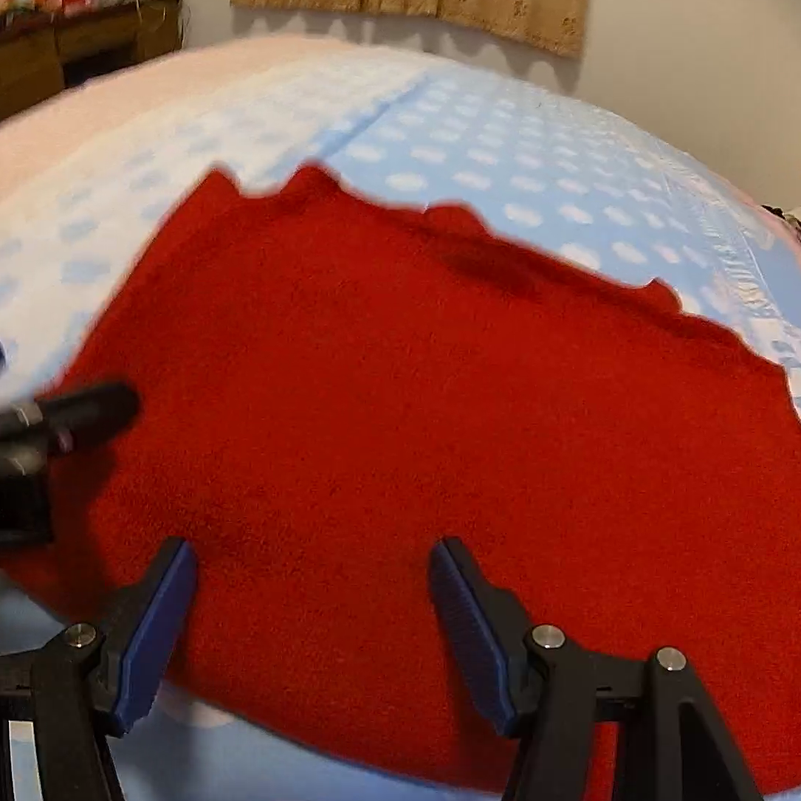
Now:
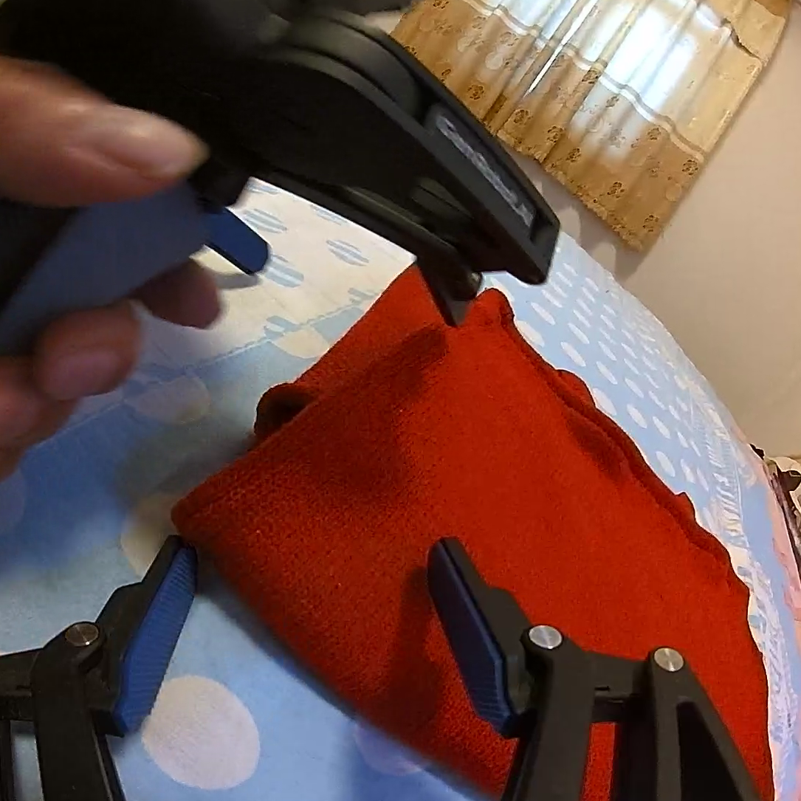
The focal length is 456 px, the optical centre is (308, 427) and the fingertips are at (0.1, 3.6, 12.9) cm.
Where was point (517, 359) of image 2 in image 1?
[358, 222]
